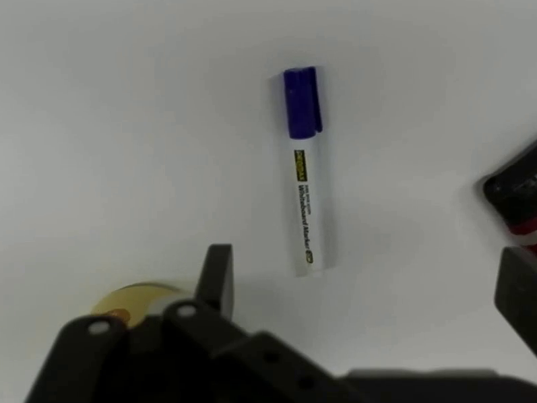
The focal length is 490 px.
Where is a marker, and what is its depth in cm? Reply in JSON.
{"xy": [301, 82], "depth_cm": 27.1}
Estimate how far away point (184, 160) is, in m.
0.295
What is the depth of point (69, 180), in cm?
29.4
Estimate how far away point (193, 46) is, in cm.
27.0
